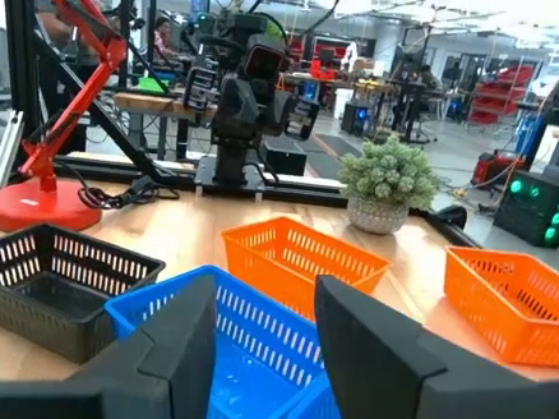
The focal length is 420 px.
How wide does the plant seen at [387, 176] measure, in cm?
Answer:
Close to 14.1 cm.
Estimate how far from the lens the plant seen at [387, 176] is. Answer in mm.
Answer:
About 609 mm from the camera.
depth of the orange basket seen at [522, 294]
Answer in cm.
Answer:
The camera is 48.4 cm from the orange basket seen at [522, 294].
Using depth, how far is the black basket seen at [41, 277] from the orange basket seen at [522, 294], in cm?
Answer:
roughly 54.8 cm
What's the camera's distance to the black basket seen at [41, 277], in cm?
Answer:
Approximately 44.3 cm.
